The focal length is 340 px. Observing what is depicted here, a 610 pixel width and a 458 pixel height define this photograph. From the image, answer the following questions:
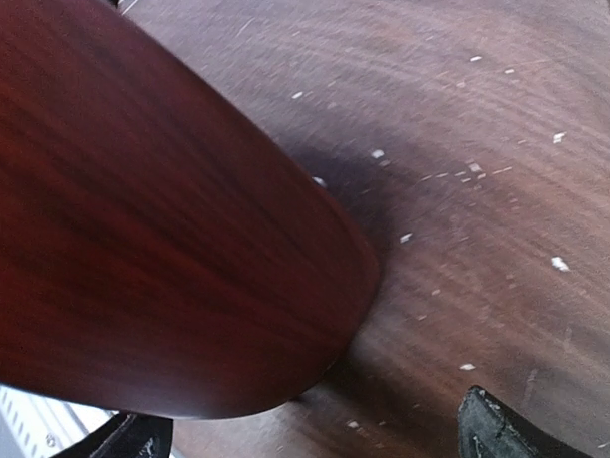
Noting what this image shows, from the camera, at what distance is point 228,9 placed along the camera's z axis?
0.235 metres

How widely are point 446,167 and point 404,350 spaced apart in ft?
0.287

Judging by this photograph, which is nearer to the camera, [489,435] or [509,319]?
[489,435]

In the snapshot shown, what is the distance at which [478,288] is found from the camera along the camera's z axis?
0.134 meters

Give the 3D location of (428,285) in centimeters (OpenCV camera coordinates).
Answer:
(5.4, 2.4, 14.1)

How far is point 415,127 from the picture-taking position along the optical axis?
0.536ft

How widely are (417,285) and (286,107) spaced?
120 millimetres

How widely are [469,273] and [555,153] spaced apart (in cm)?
8.2

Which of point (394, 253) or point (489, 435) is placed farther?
point (394, 253)

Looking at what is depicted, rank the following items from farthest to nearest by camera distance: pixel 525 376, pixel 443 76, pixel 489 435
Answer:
pixel 443 76, pixel 525 376, pixel 489 435

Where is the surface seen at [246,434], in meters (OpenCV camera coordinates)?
(-0.028, 0.098, 0.140)

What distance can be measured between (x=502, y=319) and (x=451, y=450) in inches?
2.44

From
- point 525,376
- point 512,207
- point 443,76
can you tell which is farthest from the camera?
point 443,76

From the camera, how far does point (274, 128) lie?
0.605 feet

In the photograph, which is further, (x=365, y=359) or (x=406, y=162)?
(x=406, y=162)

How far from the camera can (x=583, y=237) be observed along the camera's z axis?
0.125 metres

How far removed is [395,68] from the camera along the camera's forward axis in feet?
0.582

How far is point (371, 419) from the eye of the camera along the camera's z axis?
0.130 m

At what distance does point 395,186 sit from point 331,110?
57 mm

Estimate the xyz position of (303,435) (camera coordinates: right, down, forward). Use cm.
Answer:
(-0.1, 9.3, 13.4)

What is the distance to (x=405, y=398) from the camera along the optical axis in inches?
5.06

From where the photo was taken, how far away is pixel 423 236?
0.147 meters

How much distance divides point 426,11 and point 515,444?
237 millimetres
